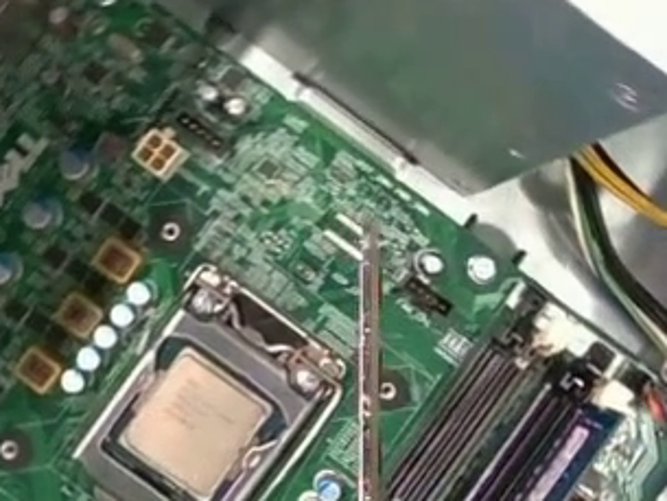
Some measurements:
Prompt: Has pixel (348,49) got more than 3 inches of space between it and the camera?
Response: Yep.

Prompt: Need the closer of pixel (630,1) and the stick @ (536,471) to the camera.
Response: Pixel (630,1) is nearer the lens.

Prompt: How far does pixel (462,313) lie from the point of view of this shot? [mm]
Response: That's 245 millimetres.

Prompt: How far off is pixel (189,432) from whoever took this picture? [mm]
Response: 234 millimetres from the camera.

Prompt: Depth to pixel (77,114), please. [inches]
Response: Estimated at 9.5 inches.

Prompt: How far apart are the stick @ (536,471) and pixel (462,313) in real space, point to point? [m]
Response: The distance is about 0.047 metres.

